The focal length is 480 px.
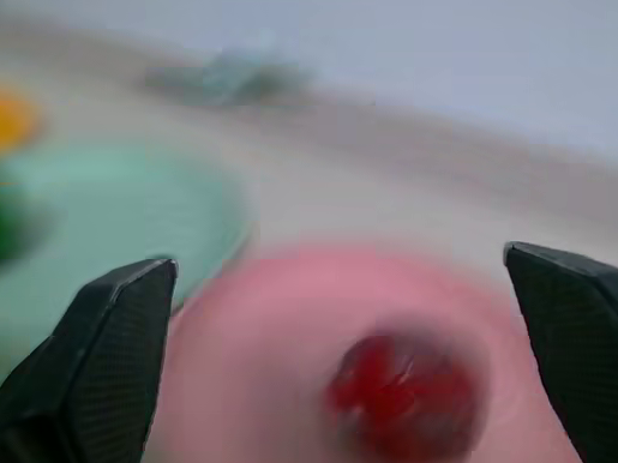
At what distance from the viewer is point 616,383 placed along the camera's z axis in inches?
2.67

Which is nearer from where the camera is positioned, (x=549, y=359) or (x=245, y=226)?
(x=549, y=359)

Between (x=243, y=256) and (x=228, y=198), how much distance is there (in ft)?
0.210

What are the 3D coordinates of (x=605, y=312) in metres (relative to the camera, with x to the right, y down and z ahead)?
(0.043, 0.012, 0.070)

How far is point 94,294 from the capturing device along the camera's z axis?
7.1cm

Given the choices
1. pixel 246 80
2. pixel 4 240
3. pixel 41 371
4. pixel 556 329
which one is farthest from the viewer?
pixel 246 80

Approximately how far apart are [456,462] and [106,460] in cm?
16.4

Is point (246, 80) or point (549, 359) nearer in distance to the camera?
point (549, 359)

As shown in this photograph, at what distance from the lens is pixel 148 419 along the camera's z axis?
8.0 centimetres

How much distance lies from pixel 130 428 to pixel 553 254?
0.079 meters

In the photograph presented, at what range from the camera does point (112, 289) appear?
0.072 m

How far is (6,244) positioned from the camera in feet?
0.780

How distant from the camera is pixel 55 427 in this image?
5.5 cm

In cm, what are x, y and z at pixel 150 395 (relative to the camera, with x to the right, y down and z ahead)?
(-2.8, 2.9, 8.2)

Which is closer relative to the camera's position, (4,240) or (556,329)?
(556,329)

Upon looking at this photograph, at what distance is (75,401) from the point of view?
57 mm

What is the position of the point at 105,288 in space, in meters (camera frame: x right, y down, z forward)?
(-0.032, 0.009, 0.073)

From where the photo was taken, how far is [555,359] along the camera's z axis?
8.4 centimetres

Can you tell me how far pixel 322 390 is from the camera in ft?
0.688

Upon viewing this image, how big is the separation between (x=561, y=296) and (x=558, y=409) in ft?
0.066

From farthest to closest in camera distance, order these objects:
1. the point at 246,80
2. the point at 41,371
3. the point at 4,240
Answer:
the point at 246,80, the point at 4,240, the point at 41,371

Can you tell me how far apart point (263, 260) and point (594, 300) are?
199 millimetres

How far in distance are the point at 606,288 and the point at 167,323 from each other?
7.7 cm
